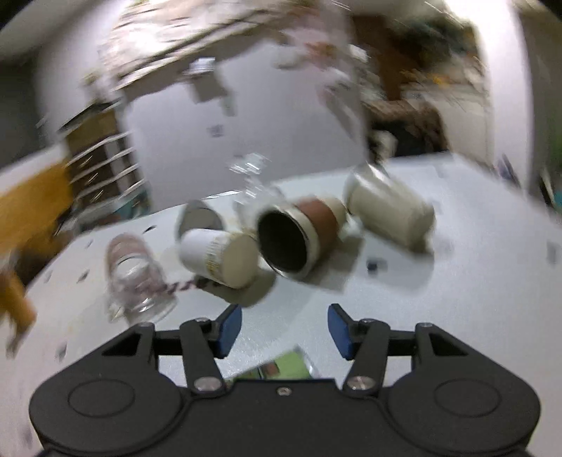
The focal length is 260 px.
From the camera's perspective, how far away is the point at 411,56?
2.345 metres

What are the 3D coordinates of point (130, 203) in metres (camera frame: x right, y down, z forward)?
(-0.748, -0.193, 1.079)

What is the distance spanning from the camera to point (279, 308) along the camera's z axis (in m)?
0.258

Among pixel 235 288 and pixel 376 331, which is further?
pixel 235 288

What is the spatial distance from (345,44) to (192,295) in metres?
1.141

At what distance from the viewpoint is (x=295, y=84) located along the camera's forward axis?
975mm

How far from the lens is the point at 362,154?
1129 mm

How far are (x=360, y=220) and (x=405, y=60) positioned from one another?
3301mm

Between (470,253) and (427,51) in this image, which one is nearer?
(470,253)

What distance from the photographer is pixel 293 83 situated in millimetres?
973

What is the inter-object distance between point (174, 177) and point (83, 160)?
497 mm

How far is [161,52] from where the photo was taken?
83.7cm

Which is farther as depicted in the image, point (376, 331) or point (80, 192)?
point (80, 192)

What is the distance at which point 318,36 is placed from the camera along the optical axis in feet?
2.756

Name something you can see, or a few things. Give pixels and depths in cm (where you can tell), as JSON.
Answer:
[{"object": "white printed cup", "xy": [220, 257], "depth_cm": 26.7}, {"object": "brown-sleeved cup", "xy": [299, 236]}, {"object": "cream cup", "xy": [390, 214], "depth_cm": 28.4}]

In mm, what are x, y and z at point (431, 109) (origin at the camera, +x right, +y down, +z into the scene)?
(730, -674, 1037)

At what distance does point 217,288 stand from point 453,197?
0.394 m

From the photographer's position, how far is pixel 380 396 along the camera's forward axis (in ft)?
0.172
